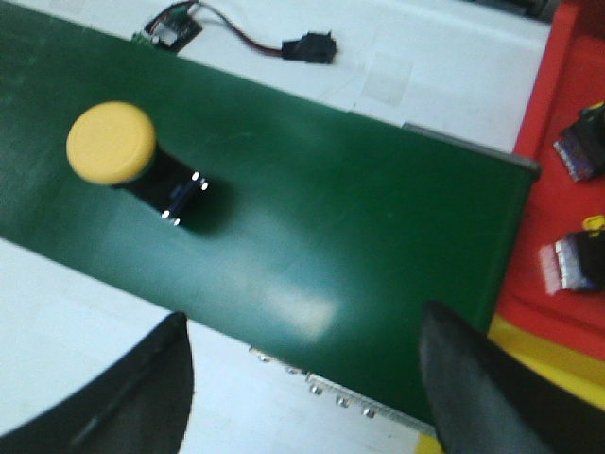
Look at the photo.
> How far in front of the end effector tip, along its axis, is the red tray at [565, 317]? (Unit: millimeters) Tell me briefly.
The red tray: 156 millimeters.
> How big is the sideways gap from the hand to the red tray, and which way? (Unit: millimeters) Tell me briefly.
Something like 162 millimeters to the right.
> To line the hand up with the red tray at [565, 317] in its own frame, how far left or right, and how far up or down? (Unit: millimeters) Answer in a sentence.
The gripper should go 162 millimeters to the right and 91 millimeters down.
